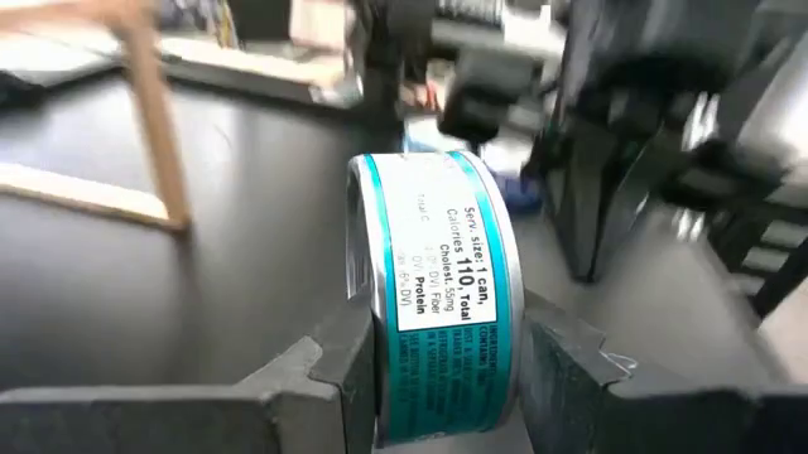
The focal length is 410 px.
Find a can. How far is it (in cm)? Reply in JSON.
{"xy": [433, 257], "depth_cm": 8.7}
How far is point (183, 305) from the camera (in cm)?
26.2
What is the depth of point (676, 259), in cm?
38.1
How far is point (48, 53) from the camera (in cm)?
53.9
